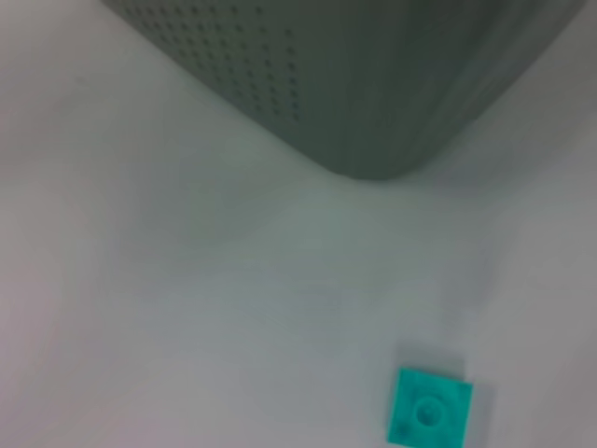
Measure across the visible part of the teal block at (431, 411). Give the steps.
Actual span ≈ 3.5 cm
Opposite edges: (390, 403), (468, 418)
Span in the image = √((468 − 390)² + (418 − 403)²) = 79 px
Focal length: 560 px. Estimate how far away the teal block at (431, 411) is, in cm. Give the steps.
Depth = focal length × actual span / span in the image = 560 × 3.5 / 79 = 24.8 cm
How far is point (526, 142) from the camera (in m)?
0.285
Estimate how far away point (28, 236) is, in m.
0.281
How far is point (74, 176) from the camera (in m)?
0.287
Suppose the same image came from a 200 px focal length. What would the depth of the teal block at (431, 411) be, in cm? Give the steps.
Depth = focal length × actual span / span in the image = 200 × 3.5 / 79 = 8.9 cm
